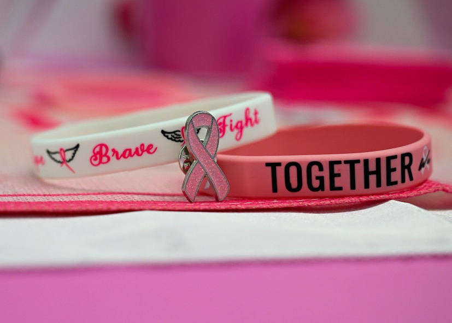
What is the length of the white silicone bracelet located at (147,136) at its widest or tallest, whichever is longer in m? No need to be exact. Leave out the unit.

0.07

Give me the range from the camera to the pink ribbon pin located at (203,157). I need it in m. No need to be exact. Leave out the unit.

0.20

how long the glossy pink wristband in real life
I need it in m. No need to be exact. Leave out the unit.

0.06

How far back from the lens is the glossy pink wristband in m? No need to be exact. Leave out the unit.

0.20

